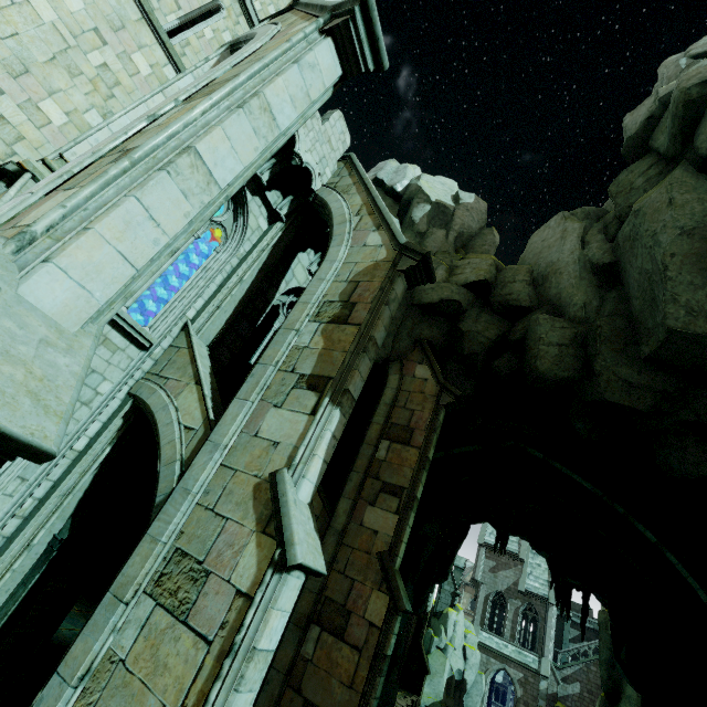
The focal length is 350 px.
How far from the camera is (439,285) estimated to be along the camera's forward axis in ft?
47.3

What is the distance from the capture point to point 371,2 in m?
4.81

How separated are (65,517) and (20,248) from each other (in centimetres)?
719

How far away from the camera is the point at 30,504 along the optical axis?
709 centimetres

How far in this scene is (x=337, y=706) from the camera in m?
8.07

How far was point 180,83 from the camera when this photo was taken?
27.6 ft

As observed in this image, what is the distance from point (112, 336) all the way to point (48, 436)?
7146 millimetres

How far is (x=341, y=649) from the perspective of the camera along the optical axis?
871 centimetres

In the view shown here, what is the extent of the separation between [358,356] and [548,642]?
47150 millimetres

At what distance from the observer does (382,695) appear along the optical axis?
56.3ft

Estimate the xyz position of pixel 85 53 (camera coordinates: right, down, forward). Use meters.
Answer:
(-5.46, -6.11, 7.20)

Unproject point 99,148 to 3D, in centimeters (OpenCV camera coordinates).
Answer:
(-303, -245, 423)

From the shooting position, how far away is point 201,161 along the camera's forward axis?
3.45 meters

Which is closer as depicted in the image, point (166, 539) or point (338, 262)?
point (166, 539)

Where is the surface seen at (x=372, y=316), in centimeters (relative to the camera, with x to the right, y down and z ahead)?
(39, -75, 720)

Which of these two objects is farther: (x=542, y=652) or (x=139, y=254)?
(x=542, y=652)

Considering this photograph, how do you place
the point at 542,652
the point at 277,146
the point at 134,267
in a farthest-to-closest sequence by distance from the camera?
1. the point at 542,652
2. the point at 277,146
3. the point at 134,267

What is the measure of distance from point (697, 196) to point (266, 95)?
1074 centimetres

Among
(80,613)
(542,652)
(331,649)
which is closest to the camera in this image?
(331,649)

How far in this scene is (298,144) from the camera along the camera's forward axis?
1094 cm

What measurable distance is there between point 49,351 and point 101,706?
493 centimetres

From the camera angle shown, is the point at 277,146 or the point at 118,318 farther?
the point at 118,318

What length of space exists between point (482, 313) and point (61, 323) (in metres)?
13.9
